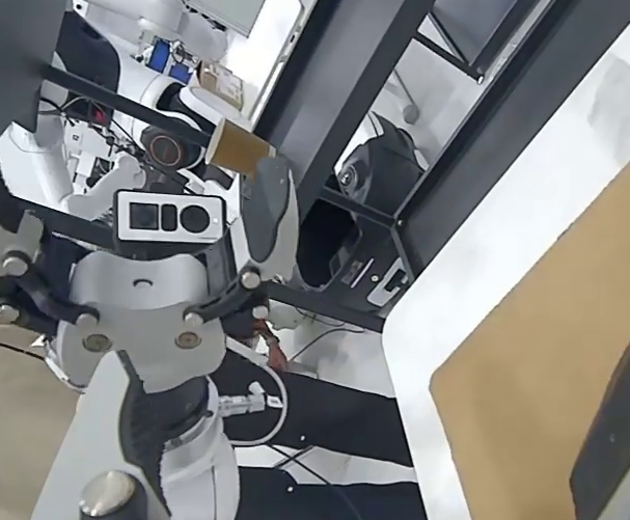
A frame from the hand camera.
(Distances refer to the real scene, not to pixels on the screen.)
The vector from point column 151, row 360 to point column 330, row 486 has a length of 30 in.
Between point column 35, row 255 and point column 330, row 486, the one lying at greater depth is point column 330, row 486.
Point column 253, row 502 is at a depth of 32 in.
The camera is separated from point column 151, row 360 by 10 in.
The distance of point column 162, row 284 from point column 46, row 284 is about 2 in.
